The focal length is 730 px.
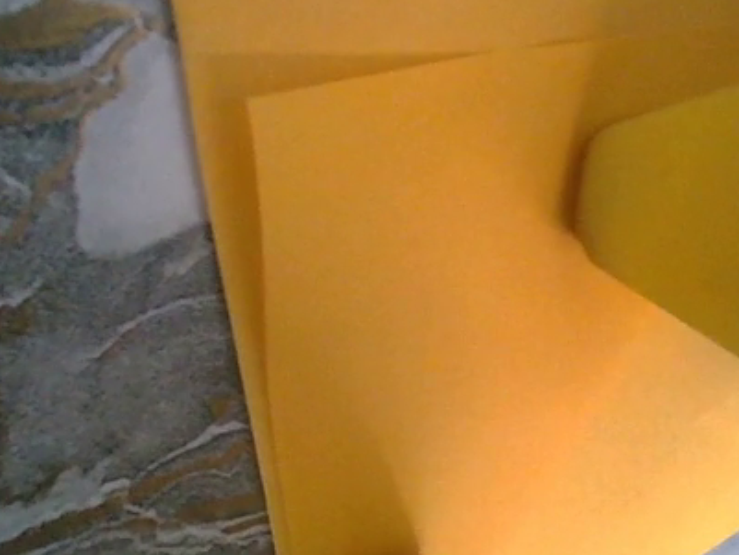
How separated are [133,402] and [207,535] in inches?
0.71

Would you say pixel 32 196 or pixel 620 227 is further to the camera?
pixel 620 227

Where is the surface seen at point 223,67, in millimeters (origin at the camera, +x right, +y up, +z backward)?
(-12, 18, -63)

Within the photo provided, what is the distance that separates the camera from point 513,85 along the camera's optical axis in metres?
0.078

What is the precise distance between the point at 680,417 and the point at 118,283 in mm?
89

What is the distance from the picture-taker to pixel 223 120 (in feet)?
0.211

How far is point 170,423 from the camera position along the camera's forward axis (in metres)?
0.070

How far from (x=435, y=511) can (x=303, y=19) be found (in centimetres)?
5.9

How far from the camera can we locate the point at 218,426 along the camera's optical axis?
0.238 ft

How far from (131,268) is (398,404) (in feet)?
0.109

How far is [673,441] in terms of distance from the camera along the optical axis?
0.371ft

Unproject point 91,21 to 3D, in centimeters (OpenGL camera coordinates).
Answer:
(-2.1, 1.9, -5.7)

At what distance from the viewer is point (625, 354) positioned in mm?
99

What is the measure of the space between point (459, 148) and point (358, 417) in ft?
0.101

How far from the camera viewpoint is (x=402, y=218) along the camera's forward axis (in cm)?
7.5

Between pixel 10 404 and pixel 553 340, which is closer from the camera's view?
pixel 10 404

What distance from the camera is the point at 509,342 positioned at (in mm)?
87

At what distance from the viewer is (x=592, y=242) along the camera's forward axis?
0.084 m

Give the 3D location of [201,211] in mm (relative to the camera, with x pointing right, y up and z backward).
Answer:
(-15, 6, -66)

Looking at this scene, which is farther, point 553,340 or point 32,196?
point 553,340

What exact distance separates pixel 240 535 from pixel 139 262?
33 millimetres
